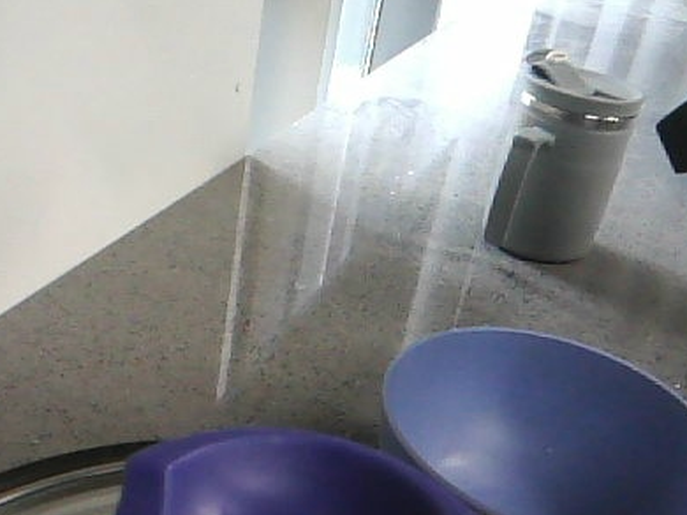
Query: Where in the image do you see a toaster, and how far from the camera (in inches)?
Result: not in view
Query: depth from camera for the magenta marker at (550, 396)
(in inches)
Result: no magenta marker visible
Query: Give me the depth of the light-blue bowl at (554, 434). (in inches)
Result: 17.4 inches
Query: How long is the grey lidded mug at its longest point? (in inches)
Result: 5.6 inches
